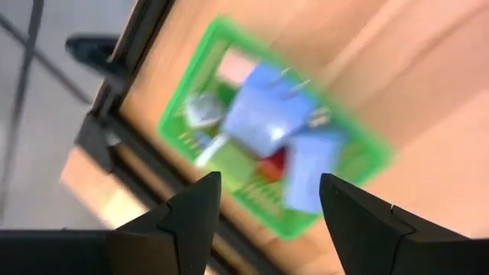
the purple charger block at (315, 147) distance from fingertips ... 0.06 m
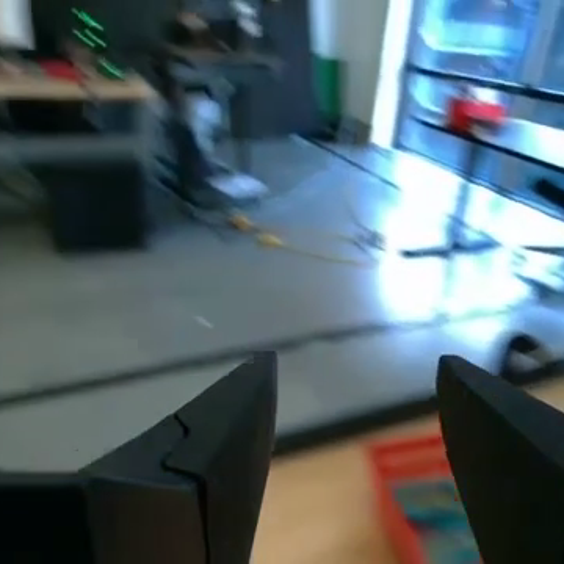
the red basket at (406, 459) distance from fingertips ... 0.37 m
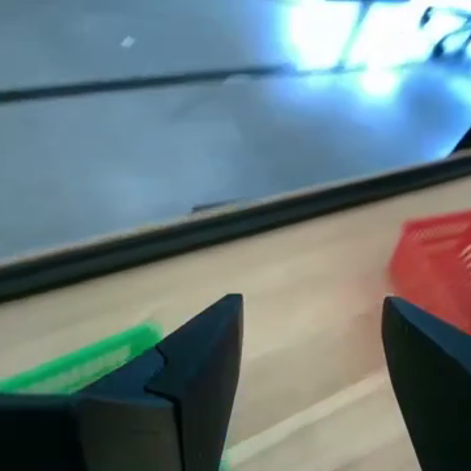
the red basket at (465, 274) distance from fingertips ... 0.35 m
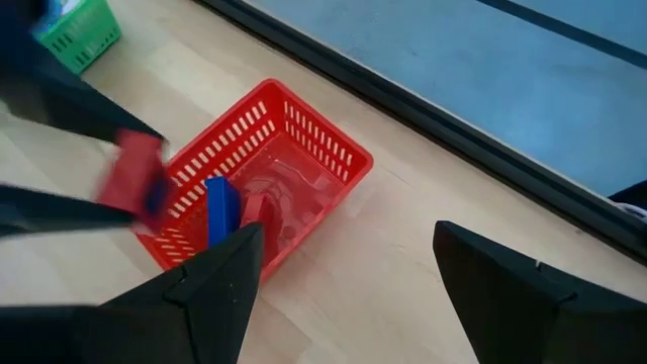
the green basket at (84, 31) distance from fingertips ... 0.37 m
